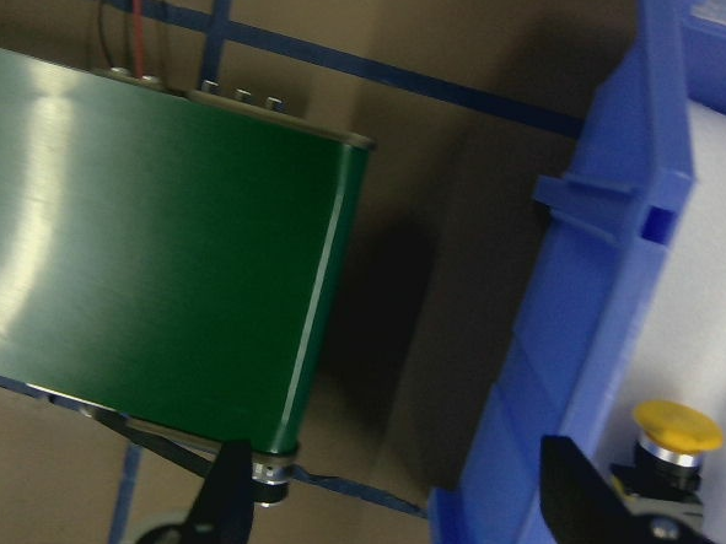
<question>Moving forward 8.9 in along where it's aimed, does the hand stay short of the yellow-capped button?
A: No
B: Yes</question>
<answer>A</answer>
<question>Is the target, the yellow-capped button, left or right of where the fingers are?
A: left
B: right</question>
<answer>B</answer>
